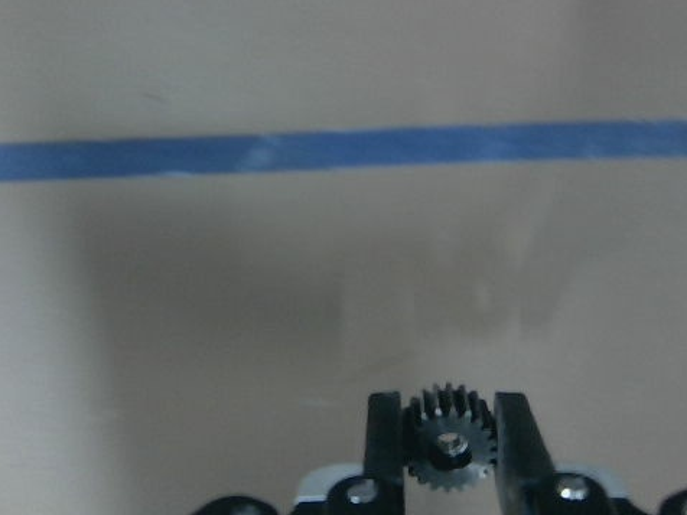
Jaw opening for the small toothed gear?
1.8cm

